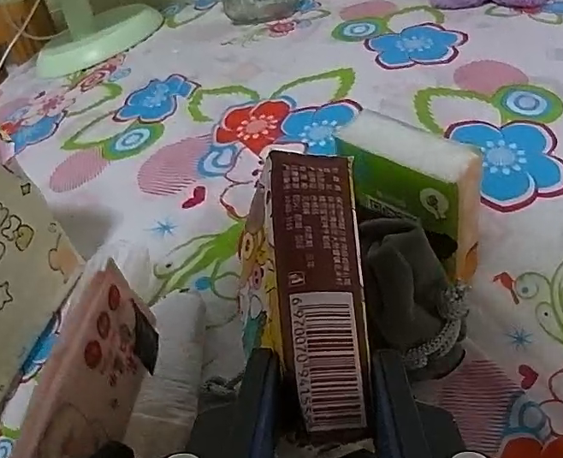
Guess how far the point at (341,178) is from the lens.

0.130 m

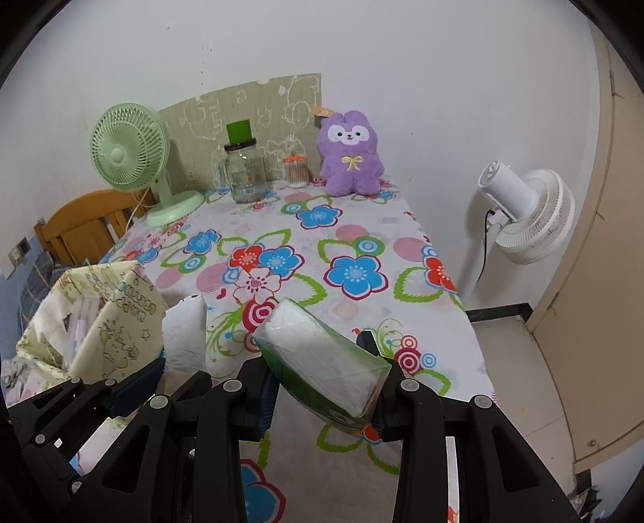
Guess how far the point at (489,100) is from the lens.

0.433 m

